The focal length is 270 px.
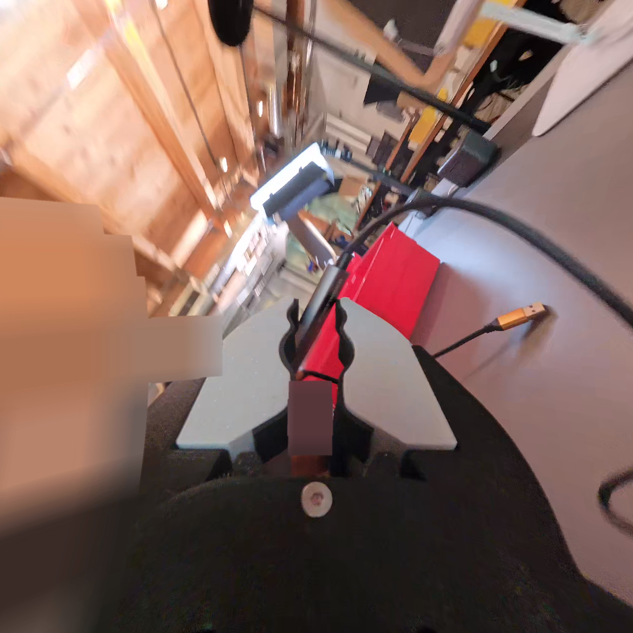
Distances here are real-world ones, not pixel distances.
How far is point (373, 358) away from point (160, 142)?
424.5 cm

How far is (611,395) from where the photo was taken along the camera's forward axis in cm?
13.4

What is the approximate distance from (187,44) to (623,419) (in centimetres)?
445.0

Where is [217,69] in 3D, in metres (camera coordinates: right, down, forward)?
(-1.286, -3.193, 3.437)

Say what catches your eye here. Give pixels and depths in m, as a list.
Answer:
- slim dark-grey metal hub (320,311): 0.129 m

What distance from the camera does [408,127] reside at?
2295 millimetres

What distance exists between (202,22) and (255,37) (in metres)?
0.58

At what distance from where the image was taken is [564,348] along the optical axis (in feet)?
0.55

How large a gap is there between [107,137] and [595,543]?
383.1 cm

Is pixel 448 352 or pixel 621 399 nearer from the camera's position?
pixel 621 399

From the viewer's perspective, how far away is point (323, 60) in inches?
180.43

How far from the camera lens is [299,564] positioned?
0.04m

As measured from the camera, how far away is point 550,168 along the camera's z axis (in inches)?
10.93

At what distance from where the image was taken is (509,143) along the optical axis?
41.3 cm

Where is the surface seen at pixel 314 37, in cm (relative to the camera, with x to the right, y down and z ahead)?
(-1.2, -134.8, 128.5)

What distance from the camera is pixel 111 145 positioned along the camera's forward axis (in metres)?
2.71

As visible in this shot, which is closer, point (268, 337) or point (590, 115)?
point (268, 337)

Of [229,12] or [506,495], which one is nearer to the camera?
[506,495]
